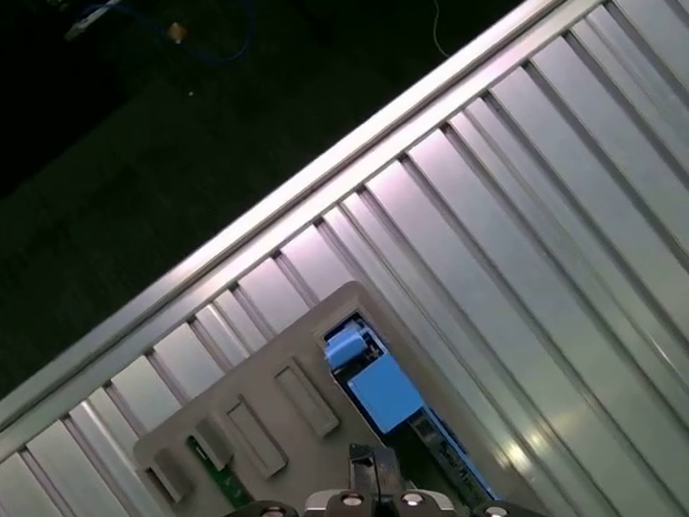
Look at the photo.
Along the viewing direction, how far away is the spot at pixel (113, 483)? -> 34.3 centimetres
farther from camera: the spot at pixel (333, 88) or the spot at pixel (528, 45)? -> the spot at pixel (333, 88)
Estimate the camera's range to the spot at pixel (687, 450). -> 34.4 centimetres
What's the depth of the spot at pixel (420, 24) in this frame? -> 117.0 centimetres
